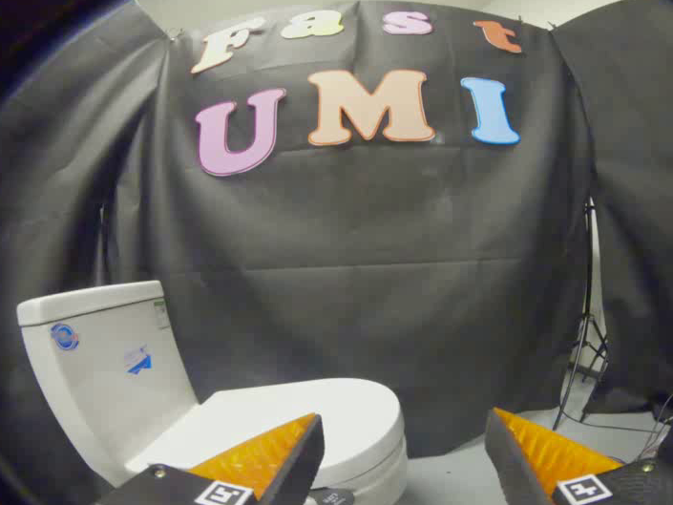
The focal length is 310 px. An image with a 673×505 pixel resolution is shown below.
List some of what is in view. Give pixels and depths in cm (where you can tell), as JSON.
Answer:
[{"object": "white tank", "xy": [108, 364]}, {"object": "black cloth wall", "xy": [399, 259], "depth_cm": 86.8}, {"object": "thin stand", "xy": [587, 338], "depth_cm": 89.5}, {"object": "toilet", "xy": [261, 423]}, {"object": "small dark round tag", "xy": [334, 498]}]

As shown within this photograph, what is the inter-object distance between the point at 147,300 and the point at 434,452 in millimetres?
1001

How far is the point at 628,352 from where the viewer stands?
26.31 inches

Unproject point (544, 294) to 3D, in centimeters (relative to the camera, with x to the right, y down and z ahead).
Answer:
(62.7, 13.0, 79.3)

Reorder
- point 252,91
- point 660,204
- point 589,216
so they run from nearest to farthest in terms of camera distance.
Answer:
1. point 660,204
2. point 589,216
3. point 252,91

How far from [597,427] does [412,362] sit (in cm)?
79.9

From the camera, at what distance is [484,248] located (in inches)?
32.03

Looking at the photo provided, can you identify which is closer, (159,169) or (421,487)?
(421,487)

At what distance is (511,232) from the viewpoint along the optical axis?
31.36 inches

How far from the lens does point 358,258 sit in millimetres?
893

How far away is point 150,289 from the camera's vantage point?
2.176 ft

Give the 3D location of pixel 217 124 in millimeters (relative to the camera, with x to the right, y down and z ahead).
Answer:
(-465, -553, 1020)

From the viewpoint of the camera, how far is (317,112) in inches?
36.65

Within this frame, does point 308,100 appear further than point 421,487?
Yes

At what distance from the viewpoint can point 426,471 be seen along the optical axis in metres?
0.690

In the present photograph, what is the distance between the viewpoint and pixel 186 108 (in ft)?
3.455

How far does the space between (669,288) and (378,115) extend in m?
1.121

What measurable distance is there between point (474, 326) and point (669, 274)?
694mm
